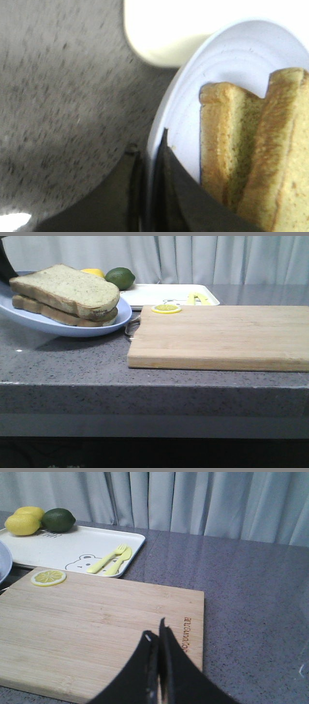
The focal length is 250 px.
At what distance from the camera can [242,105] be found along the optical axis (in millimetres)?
181

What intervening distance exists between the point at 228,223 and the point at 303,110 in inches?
4.72

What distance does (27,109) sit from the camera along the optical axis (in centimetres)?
17.9

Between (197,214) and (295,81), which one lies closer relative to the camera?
(197,214)

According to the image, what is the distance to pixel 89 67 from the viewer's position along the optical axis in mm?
198

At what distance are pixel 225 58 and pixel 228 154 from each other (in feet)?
0.228

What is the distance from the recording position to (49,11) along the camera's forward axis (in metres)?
0.193

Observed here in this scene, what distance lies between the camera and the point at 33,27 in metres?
0.188

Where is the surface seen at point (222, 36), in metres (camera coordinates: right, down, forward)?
(0.043, -0.051, 0.161)

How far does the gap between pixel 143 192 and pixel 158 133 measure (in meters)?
0.026

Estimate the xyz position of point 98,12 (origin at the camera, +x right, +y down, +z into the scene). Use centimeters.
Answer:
(-4.6, -8.5, 20.6)

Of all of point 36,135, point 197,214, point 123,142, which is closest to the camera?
point 197,214

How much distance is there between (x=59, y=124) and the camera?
7.28 inches

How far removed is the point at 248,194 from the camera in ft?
0.509

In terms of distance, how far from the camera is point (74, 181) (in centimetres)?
18.3

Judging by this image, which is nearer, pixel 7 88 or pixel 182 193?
pixel 182 193

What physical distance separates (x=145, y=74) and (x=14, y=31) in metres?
0.102

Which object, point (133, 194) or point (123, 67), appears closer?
point (133, 194)

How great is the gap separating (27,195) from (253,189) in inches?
5.67

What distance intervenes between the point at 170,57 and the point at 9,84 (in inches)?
4.97

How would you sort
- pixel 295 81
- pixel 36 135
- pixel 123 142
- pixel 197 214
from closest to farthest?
pixel 197 214, pixel 295 81, pixel 36 135, pixel 123 142

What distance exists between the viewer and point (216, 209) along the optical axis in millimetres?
73

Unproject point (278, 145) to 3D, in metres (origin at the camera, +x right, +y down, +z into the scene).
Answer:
(0.072, 0.017, 0.152)
